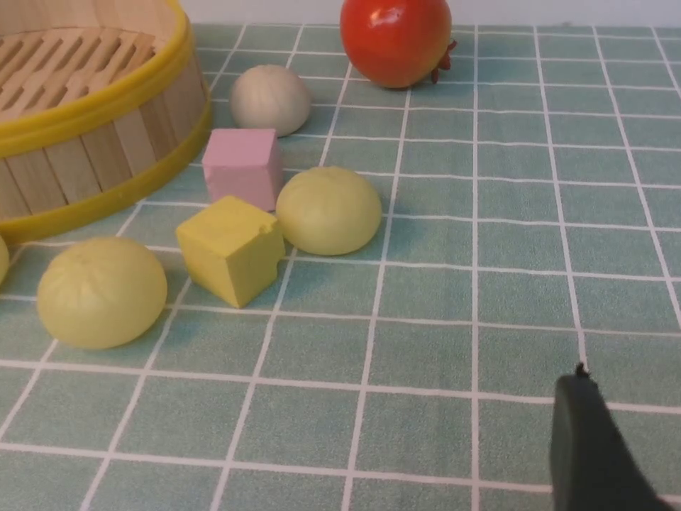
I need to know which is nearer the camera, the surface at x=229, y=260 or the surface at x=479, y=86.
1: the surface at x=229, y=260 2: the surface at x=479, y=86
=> 1
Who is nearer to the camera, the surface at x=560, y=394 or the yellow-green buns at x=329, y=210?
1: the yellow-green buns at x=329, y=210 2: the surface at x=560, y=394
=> 2
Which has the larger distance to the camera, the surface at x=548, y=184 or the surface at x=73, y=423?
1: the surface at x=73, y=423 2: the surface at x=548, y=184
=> 2
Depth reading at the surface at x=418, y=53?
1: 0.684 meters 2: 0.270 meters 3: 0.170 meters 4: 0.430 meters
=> 4
